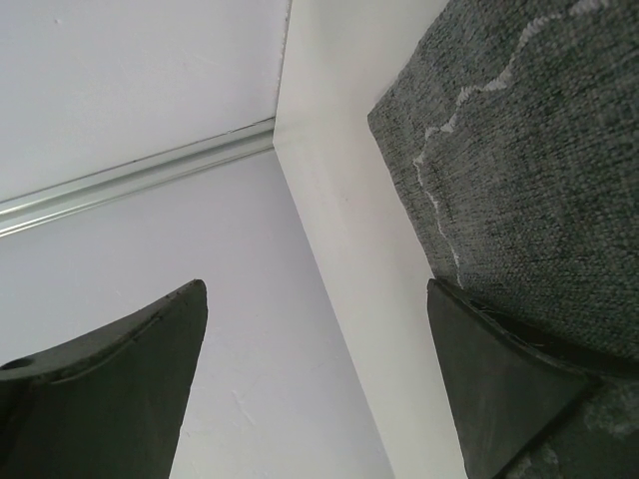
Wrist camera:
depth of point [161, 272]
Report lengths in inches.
18.5 in.
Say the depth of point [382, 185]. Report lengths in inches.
6.7 in.
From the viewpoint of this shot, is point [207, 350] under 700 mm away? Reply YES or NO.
YES.
